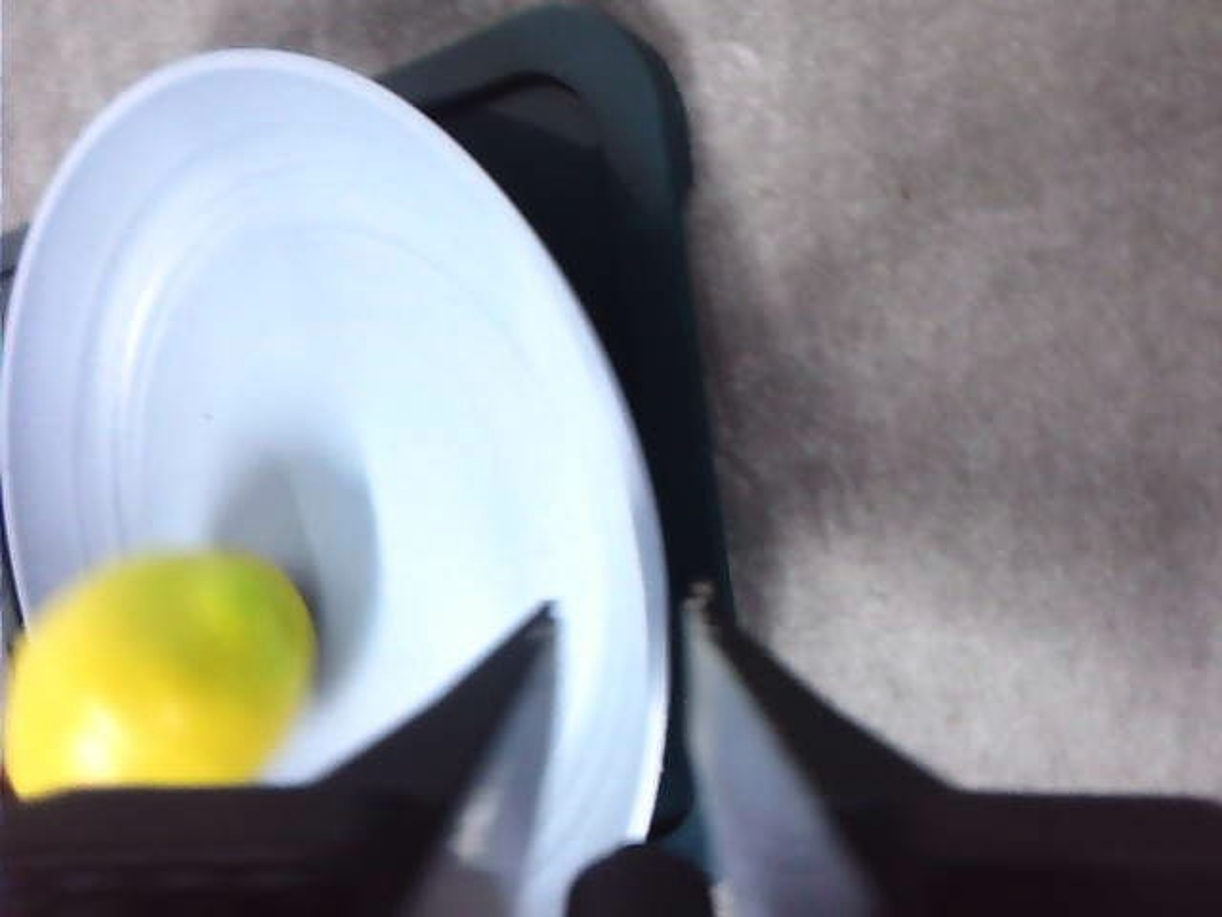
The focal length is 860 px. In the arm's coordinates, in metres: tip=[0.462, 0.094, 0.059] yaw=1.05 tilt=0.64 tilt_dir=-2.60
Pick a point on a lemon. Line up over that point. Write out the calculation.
Lemon: at (163, 669)
Where the gripper would land: (672, 643)
Error right in the picture ≈ -0.107 m
Error up in the picture ≈ -0.019 m
Picture right, in the arm's axes = (cos(yaw), sin(yaw)) = (cos(1.05), sin(1.05)) = (0.498, 0.867)
Picture up, in the arm's axes = (-sin(yaw), cos(yaw)) = (-0.867, 0.498)
Move = error right × picture right + error up × picture up = -0.107 × (0.498, 0.867) + (-0.019) × (-0.867, 0.498) = (-0.037, -0.102) m
New position = tip + move = (0.462, 0.094) + (-0.037, -0.102) = (0.425, -0.008) m
Distance to move = √((-0.037)² + (-0.102)²) = 0.109 m
Lined up before the move (within 0.02 m)? 0.109 ≥ 0.02, so no
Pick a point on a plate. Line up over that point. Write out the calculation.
Plate: at (294, 344)
Where the gripper would land: (672, 643)
Error right in the picture ≈ -0.110 m
Error up in the picture ≈ 0.049 m
Picture right, in the arm's axes = (cos(yaw), sin(yaw)) = (cos(1.05), sin(1.05)) = (0.498, 0.867)
Picture up, in the arm's axes = (-sin(yaw), cos(yaw)) = (-0.867, 0.498)
Move = error right × picture right + error up × picture up = -0.110 × (0.498, 0.867) + 0.049 × (-0.867, 0.498) = (-0.097, -0.071) m
New position = tip + move = (0.462, 0.094) + (-0.097, -0.071) = (0.365, 0.023) m
Distance to move = √((-0.097)² + (-0.071)²) = 0.120 m
Lined up before the move (within 0.02 m)? 0.120 ≥ 0.02, so no
